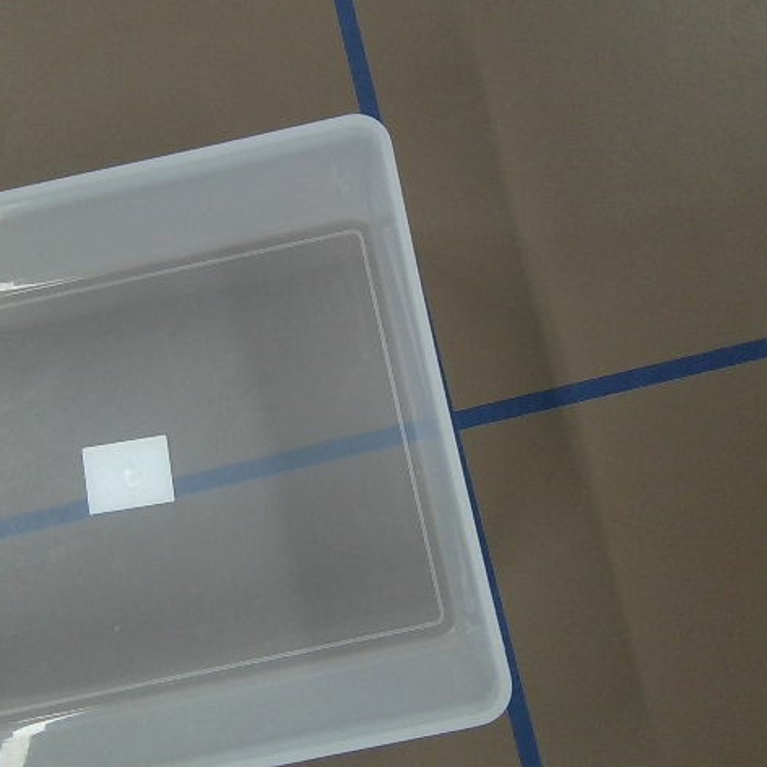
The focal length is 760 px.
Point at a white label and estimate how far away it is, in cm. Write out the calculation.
Position in the image: (127, 472)
Opposite edges: (87, 481), (171, 468)
Span in pixels = √((171 − 87)² + (481 − 468)²) = 85 px
Real span ≈ 4.4 cm
Distance from the camera = focal length × real span / span in pixels = 760 × 4.4 / 85 = 39.3 cm
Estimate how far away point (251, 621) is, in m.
0.39
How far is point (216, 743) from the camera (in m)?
0.31
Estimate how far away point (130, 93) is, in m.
0.42
